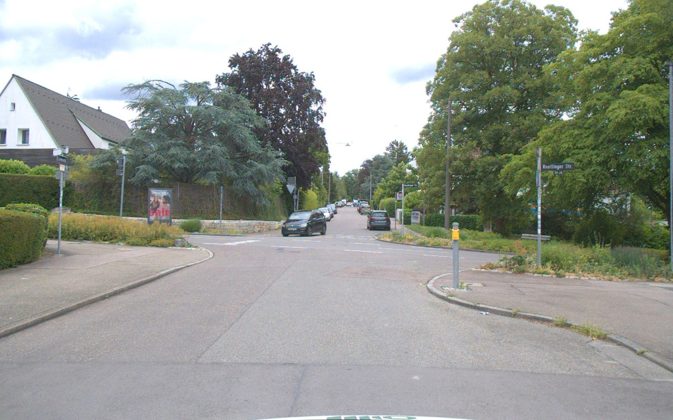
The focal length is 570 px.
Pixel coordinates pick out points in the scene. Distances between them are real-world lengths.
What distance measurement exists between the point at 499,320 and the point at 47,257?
1264cm

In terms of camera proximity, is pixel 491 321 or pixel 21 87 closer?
pixel 491 321

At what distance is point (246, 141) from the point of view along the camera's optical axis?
132ft

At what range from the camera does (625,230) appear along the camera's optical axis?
37.5 metres

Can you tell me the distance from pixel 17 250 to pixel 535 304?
11.0 meters

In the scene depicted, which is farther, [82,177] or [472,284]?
[82,177]

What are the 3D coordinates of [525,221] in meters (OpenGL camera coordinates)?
(15.37, -1.22, -47.46)

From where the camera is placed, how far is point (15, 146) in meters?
47.0

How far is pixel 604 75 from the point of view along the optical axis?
1158 inches

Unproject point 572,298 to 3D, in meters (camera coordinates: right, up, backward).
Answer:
(3.93, -1.48, -9.63)

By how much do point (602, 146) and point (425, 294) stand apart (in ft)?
67.4

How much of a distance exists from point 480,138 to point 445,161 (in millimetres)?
2835

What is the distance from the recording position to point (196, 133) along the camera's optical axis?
136ft

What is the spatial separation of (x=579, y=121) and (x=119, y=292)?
25.9 m

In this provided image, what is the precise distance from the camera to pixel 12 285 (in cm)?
1027

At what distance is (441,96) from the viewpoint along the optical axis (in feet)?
140

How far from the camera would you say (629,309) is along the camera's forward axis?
8620mm

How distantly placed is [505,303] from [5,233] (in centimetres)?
1049

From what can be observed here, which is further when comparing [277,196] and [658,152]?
[277,196]

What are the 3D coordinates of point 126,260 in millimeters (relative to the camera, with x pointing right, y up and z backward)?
(-5785, -1384, -15190)

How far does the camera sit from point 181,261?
15943 mm

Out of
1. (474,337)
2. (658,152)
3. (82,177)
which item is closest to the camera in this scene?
(474,337)

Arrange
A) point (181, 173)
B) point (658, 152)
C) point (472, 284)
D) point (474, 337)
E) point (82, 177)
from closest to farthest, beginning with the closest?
1. point (474, 337)
2. point (472, 284)
3. point (658, 152)
4. point (82, 177)
5. point (181, 173)
